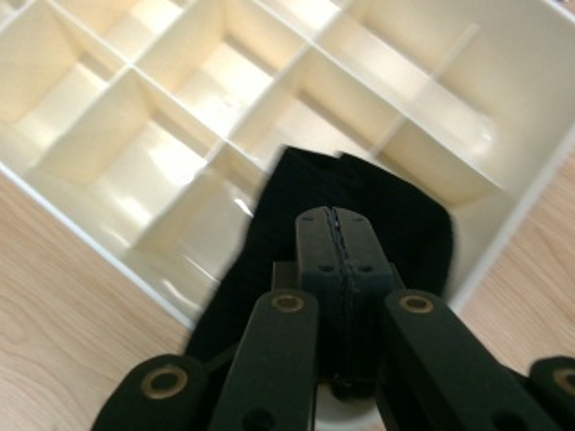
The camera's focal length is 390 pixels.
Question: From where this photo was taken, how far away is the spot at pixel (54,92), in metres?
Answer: Looks like 0.230 metres.

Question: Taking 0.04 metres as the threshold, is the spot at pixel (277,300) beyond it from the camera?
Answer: yes

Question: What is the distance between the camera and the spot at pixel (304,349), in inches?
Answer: It's 2.3 inches away.

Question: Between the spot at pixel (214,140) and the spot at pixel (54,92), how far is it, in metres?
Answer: About 0.110 metres, straight-line.

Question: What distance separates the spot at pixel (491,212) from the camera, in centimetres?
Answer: The depth is 17.9 centimetres.

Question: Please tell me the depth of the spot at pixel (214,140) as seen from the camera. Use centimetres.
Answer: Close to 19.7 centimetres.

